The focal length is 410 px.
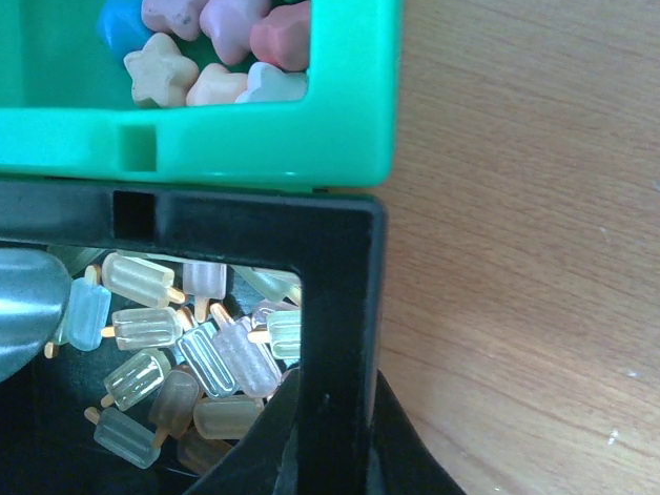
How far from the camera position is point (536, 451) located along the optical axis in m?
0.123

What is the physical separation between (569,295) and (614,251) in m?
0.017

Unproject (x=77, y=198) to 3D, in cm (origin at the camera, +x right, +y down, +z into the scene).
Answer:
(-4.1, -0.8, 6.6)

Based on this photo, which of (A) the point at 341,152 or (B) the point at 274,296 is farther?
(B) the point at 274,296

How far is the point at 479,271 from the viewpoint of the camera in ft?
0.399

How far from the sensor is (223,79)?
121mm

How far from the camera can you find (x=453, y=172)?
121 millimetres

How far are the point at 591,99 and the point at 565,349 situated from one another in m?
0.070

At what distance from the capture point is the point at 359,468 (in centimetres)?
6.8

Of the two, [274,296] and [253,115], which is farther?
[274,296]

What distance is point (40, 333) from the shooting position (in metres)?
0.147

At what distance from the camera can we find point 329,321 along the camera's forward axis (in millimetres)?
63

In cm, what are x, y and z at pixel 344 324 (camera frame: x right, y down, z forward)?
(0.2, 1.2, 6.3)

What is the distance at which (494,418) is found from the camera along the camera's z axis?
0.126 meters

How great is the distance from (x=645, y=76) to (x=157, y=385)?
7.11 inches

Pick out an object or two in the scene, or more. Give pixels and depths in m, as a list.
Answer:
- candies [215, 41]: 0.124 m
- green bin [206, 142]: 0.061 m
- black tray [344, 311]: 0.063 m

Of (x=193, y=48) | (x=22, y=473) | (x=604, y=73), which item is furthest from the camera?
(x=22, y=473)
